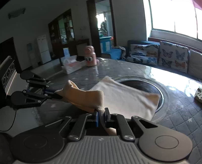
[request] I'm trying to tell which is farther from the camera, the pink bottle at (x=90, y=57) or the table at (x=176, y=113). Reply in plain English.
[reply] In terms of distance to the camera, between the pink bottle at (x=90, y=57) and the table at (x=176, y=113) the larger belongs to the pink bottle.
[request] In this picture, how far from the camera is the plastic bag at (x=72, y=65)? Reply in plain English.
[reply] From the lens, the plastic bag at (x=72, y=65) is about 0.625 m away.
[request] I want the one farther from the camera, pixel (x=146, y=22) or pixel (x=100, y=92). Reply in plain English.
[reply] Of pixel (x=146, y=22) and pixel (x=100, y=92), the camera is farther from pixel (x=146, y=22).
[request] Quick sanity check: pixel (x=133, y=118) more than 0.1 m out from the camera?
[reply] No
[request] Report the depth value at pixel (x=45, y=43). Reply in plain English.
[reply] Seen from the camera, pixel (x=45, y=43) lies at a depth of 3.644 m.
[request] Which of pixel (x=173, y=36) and pixel (x=156, y=30) is at the front, depth-wise? Reply in plain English.
[reply] Of pixel (x=173, y=36) and pixel (x=156, y=30), the shallower in depth is pixel (x=173, y=36).
[request] What's the camera depth reading for pixel (x=124, y=123)? Reply in plain English.
[reply] The z-distance from the camera to pixel (x=124, y=123) is 0.076 m.
